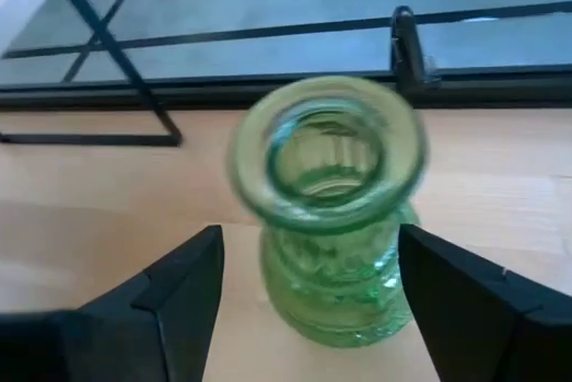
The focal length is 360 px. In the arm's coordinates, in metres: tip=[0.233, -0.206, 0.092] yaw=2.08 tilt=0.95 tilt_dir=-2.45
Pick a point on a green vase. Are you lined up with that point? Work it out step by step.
Green vase: at (328, 211)
Going straight down, the gripper lands at: (305, 242)
Error right in the picture ≈ 0.010 m
Error up in the picture ≈ -0.005 m (as if seen from straight overhead; perspective puts the point's pixel above the landing spot)
Picture right, in the arm's axes = (cos(yaw), sin(yaw)) = (cos(2.08), sin(2.08)) = (-0.487, 0.873)
Picture up, in the arm's axes = (-sin(yaw), cos(yaw)) = (-0.873, -0.487)
Move = error right × picture right + error up × picture up = 0.010 × (-0.487, 0.873) + (-0.005) × (-0.873, -0.487) = (-0.001, 0.011) m
Goal = tip + move = (0.233, -0.206) + (-0.001, 0.011) = (0.232, -0.195) m
Length of the move = √((-0.001)² + 0.011²) = 0.011 m
Lined up (within 0.02 m)? 0.011 < 0.02, so yes
